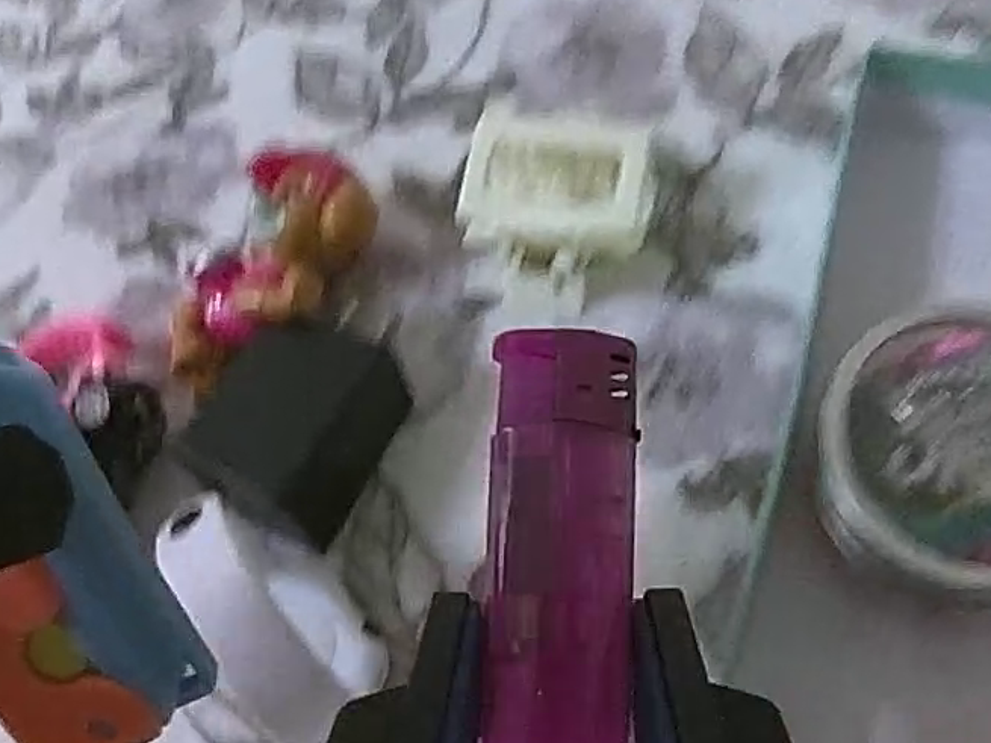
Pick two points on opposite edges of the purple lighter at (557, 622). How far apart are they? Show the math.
Actual size: about 1.8 cm
Opposite edges: (487, 621), (628, 624)
Size in pixels = sqrt((628 - 487)^2 + (624 - 621)^2) = 141 px
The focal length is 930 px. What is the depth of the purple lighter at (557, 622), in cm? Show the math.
Distance from the camera = focal length * actual size / size in pixels = 930 * 1.8 / 141 = 11.9 cm
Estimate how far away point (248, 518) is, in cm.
22.7
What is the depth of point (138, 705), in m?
0.130
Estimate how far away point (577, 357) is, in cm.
12.9
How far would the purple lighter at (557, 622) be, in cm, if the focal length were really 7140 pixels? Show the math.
Distance from the camera = focal length * actual size / size in pixels = 7140 * 1.8 / 141 = 91.1 cm
